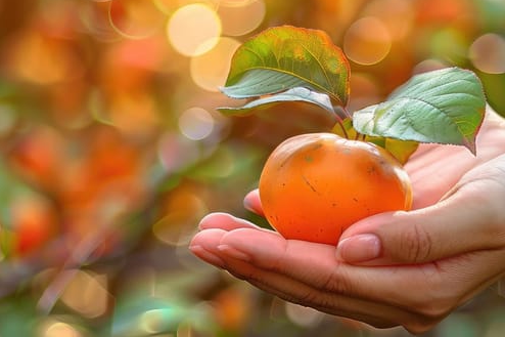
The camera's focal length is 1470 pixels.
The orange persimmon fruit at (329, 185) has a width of 6.9 centimetres.
